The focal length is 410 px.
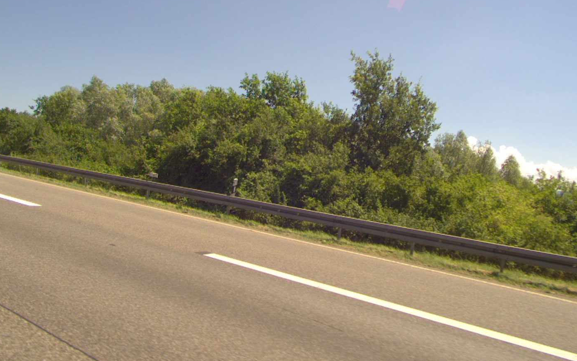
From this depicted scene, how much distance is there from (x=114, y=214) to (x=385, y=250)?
23.9 ft

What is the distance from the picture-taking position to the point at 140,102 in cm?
5314

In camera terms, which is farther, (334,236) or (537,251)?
(334,236)

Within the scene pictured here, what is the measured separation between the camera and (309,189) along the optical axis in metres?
14.4

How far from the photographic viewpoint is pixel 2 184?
14.9 metres

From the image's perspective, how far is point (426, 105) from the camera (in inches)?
742

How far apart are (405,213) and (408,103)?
7.03 m

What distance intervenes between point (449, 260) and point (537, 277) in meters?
1.99

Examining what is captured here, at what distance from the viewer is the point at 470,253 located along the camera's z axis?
9.23 m

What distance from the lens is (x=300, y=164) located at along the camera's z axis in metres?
15.2

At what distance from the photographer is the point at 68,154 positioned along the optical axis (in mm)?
25132

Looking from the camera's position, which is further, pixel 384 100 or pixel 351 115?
pixel 351 115

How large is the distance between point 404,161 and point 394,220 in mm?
4546

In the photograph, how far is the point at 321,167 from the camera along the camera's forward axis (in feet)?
49.3

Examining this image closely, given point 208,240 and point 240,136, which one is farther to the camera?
point 240,136

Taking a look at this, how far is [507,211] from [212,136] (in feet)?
39.3

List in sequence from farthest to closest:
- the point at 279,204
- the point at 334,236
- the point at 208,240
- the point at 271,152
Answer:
the point at 271,152
the point at 279,204
the point at 334,236
the point at 208,240

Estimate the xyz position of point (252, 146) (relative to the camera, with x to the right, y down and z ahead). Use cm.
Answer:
(-148, -137, 1702)

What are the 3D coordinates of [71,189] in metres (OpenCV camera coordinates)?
(-8.80, 0.34, 16.72)

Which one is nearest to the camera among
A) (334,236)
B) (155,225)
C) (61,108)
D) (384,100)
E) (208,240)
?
(208,240)

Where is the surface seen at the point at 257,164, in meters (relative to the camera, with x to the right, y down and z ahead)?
(-1.26, -0.62, 16.97)

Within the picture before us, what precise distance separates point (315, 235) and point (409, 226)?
2.76 meters

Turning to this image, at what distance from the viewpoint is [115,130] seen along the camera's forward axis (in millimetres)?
51467
